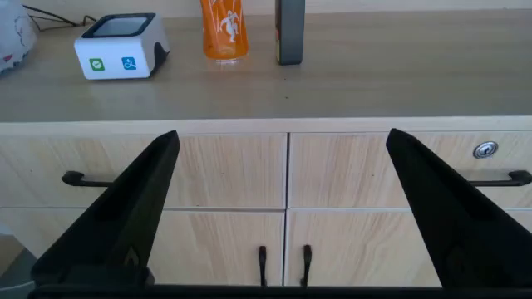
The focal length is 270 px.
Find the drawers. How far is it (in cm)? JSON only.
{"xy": [224, 169], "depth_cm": 35.9}
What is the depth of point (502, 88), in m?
0.36
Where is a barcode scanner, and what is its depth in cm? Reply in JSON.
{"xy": [120, 56], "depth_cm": 36.7}
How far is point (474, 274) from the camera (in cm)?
7.2
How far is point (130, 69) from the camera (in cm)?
37.7
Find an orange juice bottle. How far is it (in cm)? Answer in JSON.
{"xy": [224, 30], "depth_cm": 37.2}
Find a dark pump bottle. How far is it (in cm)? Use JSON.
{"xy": [290, 33], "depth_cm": 38.5}
